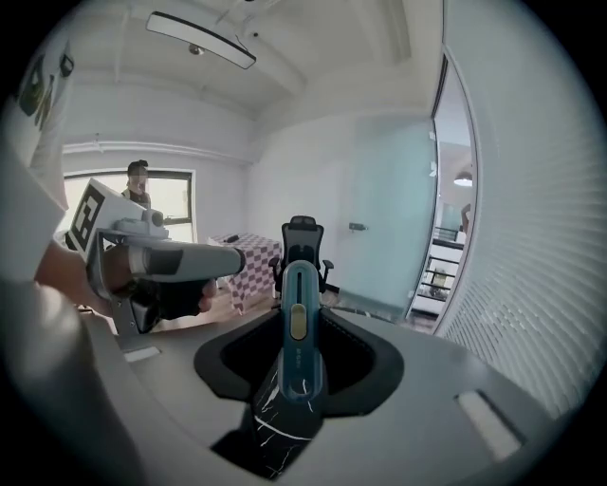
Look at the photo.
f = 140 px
the spot at pixel 352,191 camera range (meters) = 1.7
distance from camera to the spot at pixel 253,266 (meters) = 1.5
depth of the spot at pixel 262,203 (meters) = 2.6
